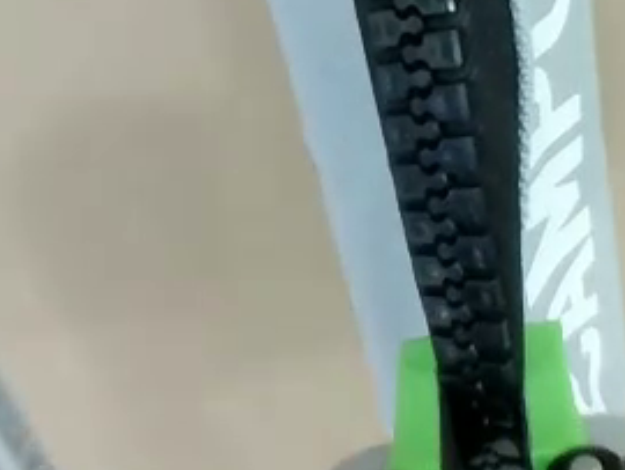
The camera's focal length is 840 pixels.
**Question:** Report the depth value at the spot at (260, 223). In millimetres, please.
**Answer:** 368 millimetres

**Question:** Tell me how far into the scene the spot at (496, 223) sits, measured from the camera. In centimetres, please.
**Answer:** 12.2 centimetres

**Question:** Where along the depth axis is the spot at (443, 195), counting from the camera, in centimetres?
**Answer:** 12.2 centimetres

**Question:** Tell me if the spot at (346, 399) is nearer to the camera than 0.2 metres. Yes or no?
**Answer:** no

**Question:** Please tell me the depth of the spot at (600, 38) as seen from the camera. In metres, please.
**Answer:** 0.312 metres

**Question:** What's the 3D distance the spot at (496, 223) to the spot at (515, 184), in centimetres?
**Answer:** 0.6 centimetres

